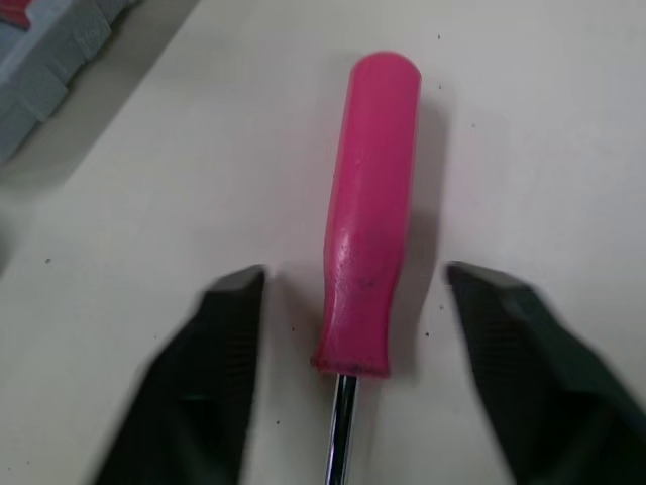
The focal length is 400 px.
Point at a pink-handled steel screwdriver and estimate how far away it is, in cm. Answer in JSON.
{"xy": [368, 212], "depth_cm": 9.2}
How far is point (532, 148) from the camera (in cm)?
11.3
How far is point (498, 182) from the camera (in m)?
0.11
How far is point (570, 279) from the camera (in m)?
0.10
